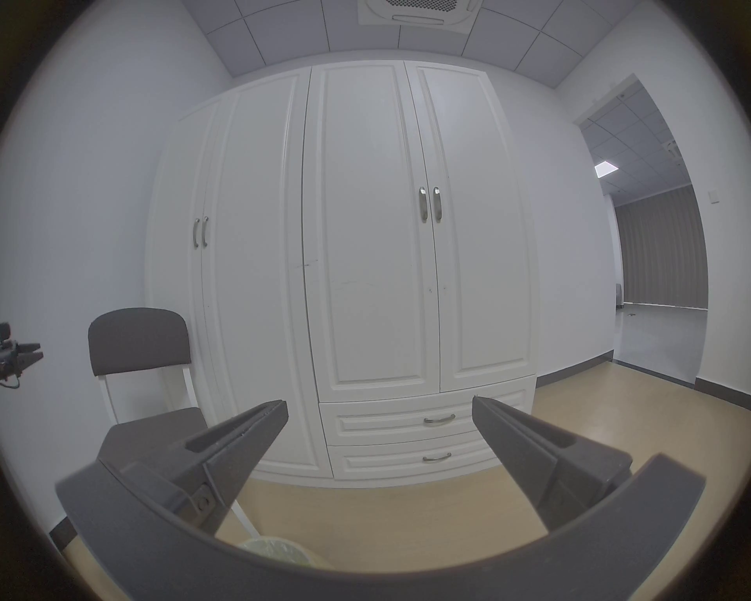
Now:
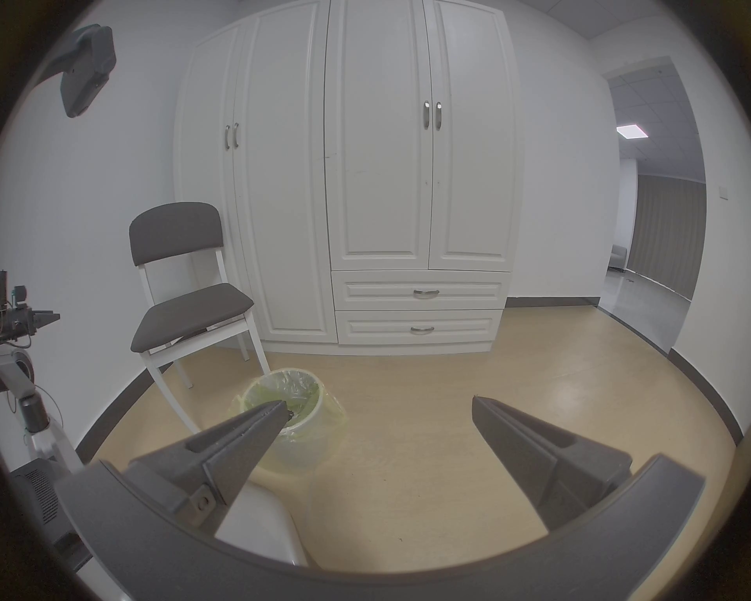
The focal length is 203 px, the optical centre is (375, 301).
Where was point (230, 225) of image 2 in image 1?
[199, 339]
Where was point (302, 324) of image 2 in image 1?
[288, 457]
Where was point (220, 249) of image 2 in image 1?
[188, 366]
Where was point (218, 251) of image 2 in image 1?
[186, 369]
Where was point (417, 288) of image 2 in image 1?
[428, 415]
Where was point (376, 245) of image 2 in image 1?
[373, 372]
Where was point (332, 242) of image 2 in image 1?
[317, 369]
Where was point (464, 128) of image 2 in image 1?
[467, 216]
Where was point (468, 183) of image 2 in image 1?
[480, 283]
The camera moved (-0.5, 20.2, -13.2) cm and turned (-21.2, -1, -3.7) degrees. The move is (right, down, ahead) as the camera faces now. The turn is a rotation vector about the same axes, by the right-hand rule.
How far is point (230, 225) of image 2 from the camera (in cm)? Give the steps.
Same point in image 1: (199, 339)
Lens distortion: too large to triangulate
Depth by eye ≈ 73.9 cm
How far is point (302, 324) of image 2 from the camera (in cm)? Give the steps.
Same point in image 1: (288, 457)
Lens distortion: too large to triangulate
Depth by eye ≈ 93.3 cm
